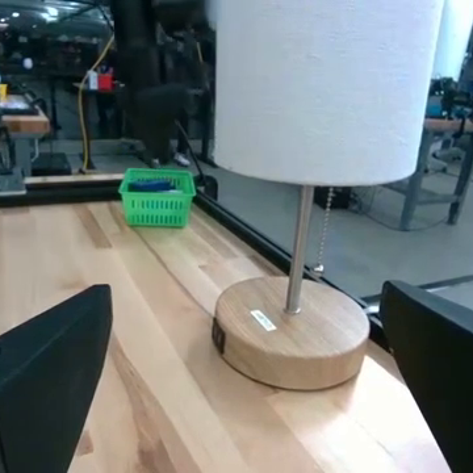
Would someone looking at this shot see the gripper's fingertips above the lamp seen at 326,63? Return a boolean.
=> False
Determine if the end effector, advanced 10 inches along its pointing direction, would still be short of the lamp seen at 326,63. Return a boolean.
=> False
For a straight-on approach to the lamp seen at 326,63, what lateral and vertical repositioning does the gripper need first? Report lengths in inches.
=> 2.1 right, then 2.5 up
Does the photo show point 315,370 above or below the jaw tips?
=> Below
